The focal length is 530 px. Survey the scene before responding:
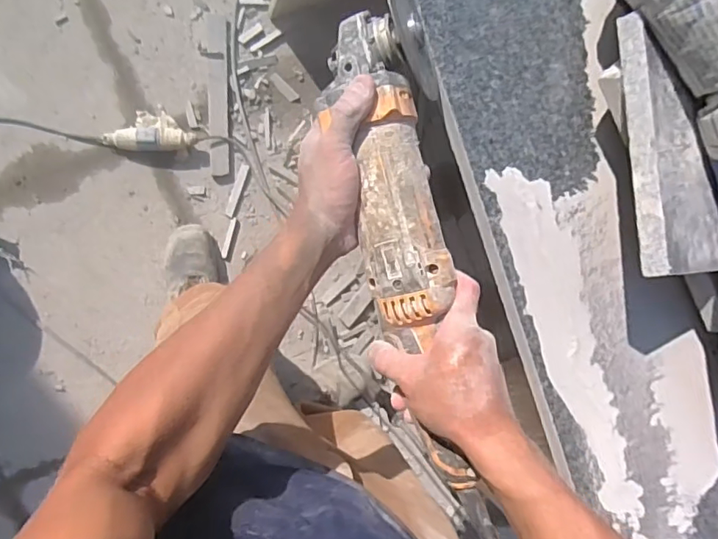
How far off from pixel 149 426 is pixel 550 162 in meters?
0.397

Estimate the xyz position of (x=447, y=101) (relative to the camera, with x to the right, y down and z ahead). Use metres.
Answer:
(0.073, -0.145, 0.469)

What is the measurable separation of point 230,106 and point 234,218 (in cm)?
23.9

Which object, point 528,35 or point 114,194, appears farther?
point 114,194

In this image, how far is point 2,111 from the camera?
949mm

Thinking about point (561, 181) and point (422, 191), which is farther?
point (561, 181)

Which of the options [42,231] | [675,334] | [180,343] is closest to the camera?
[180,343]

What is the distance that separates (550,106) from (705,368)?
0.293 metres

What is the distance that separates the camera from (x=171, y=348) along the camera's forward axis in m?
0.346

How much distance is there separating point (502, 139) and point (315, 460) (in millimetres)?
341

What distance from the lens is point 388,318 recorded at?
41.9cm

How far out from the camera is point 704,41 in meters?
0.406

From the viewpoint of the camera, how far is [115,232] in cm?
107.5

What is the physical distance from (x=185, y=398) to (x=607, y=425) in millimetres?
404

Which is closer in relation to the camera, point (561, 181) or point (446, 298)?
point (446, 298)

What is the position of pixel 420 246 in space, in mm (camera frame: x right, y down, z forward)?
(43, -18, 406)

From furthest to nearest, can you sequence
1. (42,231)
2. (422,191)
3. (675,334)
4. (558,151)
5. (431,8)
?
(42,231) > (675,334) > (558,151) > (431,8) > (422,191)

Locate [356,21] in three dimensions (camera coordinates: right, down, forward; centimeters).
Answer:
(-0.4, -19.0, 40.4)

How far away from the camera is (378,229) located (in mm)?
407

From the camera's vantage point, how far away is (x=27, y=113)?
96.5 centimetres

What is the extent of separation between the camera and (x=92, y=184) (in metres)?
1.036

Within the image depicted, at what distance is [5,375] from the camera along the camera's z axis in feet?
3.420

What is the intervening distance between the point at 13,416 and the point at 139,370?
970mm
